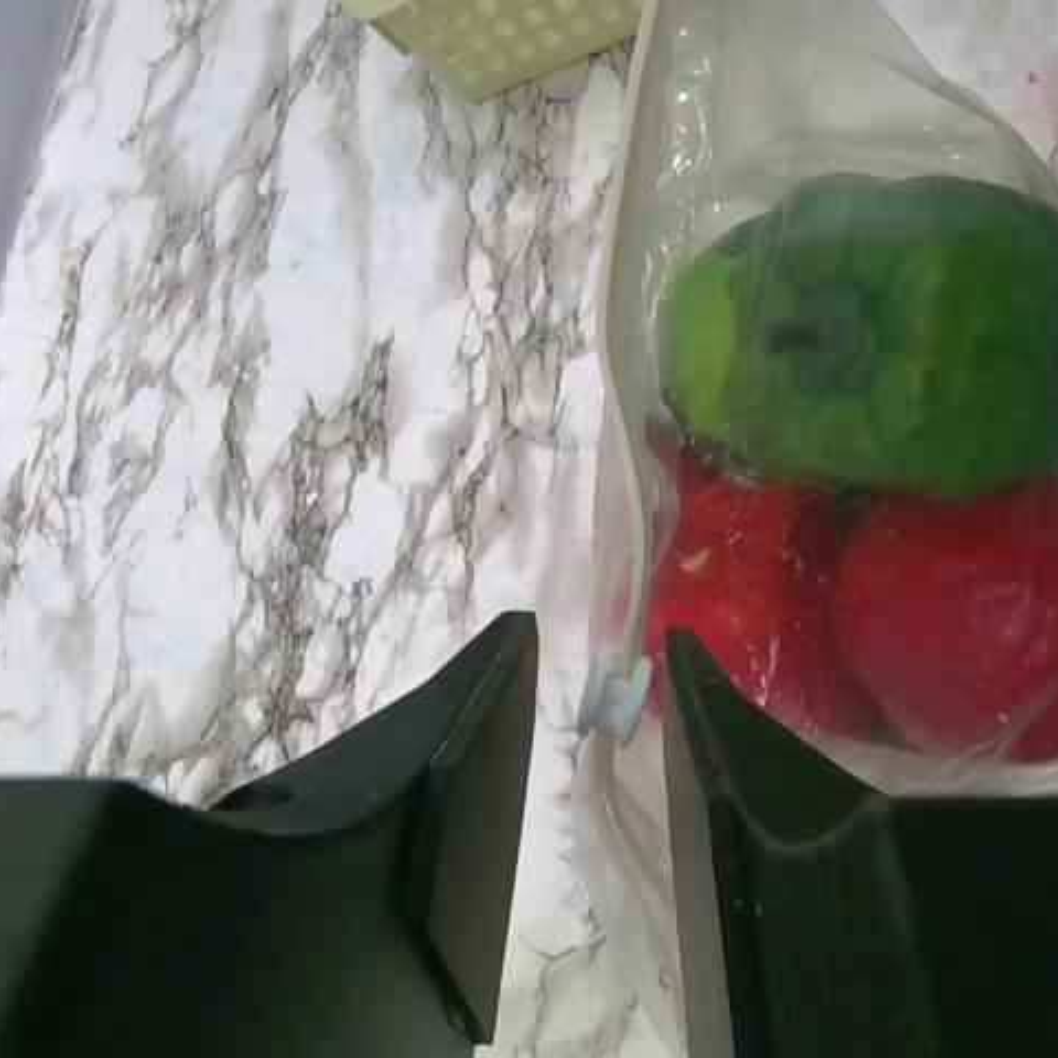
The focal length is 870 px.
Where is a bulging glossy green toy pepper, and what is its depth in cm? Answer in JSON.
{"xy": [929, 329], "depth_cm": 16.5}
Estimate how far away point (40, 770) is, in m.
0.489
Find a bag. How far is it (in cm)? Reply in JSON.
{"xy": [880, 452], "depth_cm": 17.8}
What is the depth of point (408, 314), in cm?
43.0
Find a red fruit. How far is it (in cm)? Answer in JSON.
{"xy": [992, 616], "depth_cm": 18.6}
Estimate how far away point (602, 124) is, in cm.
40.1
